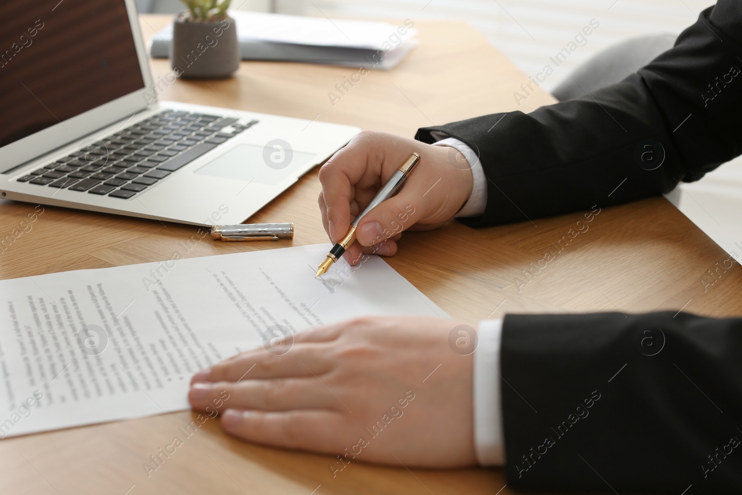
In this image, the gray ceramic pot at (204, 48) is behind the surface at (509, 269) by roughly 13.7 inches.
The distance from the gray ceramic pot at (204, 48) to the surface at (163, 410) is 22.6 inches.
Between the laptop keyboard at (139, 154) and the fountain pen at (373, 205), the distance is 9.1 inches.
The pen cap appears at a camera distance of 25.1 inches.
From the lens, the laptop keyboard is about 28.9 inches away.
The depth of the white shirt cuff at (488, 395) is 18.7 inches.
The estimated distance from the pen cap at (253, 231) to the white shirt cuff at (488, 395) is 9.5 inches.
Checking the fountain pen against the surface at (163, 410), the farther from the camera turns out to be the fountain pen.
